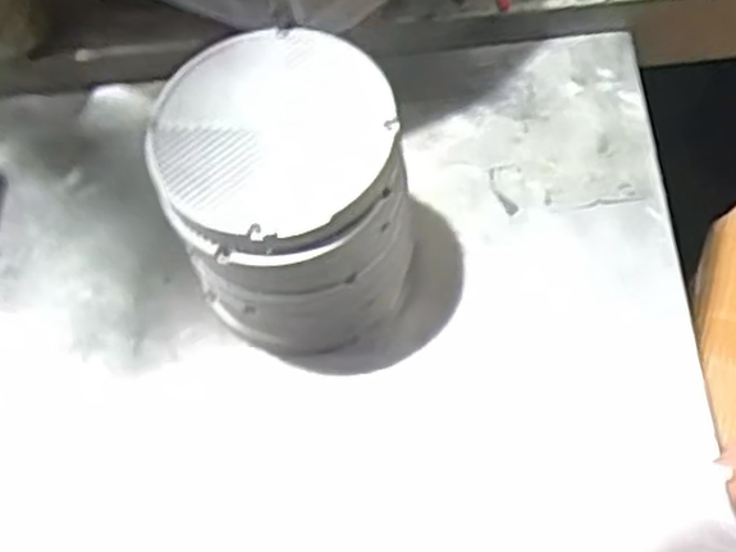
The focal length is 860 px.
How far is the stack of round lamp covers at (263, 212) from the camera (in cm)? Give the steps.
Opposite edges: (279, 29), (279, 353)
Physical span ≈ 20.7 cm
Span in pixels = 353 − 29 = 324 px
Depth = focal length × physical span ÷ span in pixels = 860 × 20.7 ÷ 324 = 54.9 cm
